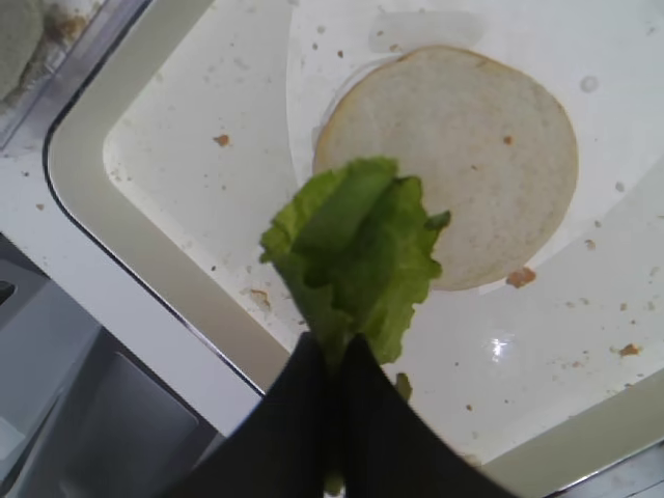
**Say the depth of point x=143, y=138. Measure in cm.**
Roughly 21.9 cm.

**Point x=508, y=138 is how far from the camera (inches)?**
Roughly 7.1 in.

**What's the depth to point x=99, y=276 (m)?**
Roughly 0.253 m.

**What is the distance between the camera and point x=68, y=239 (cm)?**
Roughly 24.7 cm.

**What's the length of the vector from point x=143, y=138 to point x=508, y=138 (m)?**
Roughly 0.149 m.

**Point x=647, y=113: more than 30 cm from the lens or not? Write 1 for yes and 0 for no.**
0

